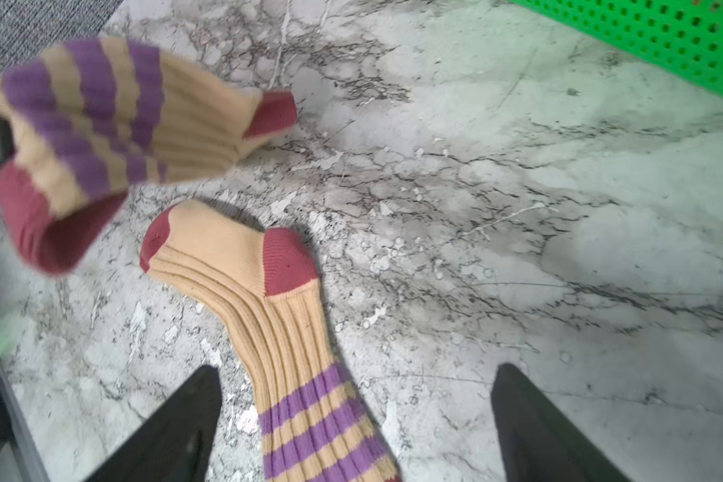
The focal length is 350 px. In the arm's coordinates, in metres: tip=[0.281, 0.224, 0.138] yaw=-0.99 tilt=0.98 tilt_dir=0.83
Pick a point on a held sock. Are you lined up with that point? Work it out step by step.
Held sock: at (104, 126)
Where the gripper would land, going straight down: (435, 384)
Error right in the picture ~ -0.110 m
Error up in the picture ~ 0.094 m
Picture right, in the arm's axes = (cos(yaw), sin(yaw)) = (cos(-0.99), sin(-0.99)) = (0.549, -0.836)
Picture up, in the arm's axes = (-sin(yaw), cos(yaw)) = (0.836, 0.549)
Move = error right * picture right + error up * picture up = -0.110 * (0.549, -0.836) + 0.094 * (0.836, 0.549) = (0.018, 0.144) m
Target = tip + move = (0.281, 0.224) + (0.018, 0.144) = (0.299, 0.368) m
Length of the move = sqrt(0.018**2 + 0.144**2) = 0.145 m
Lined up (within 0.02 m)? 0.145 >= 0.02, so no
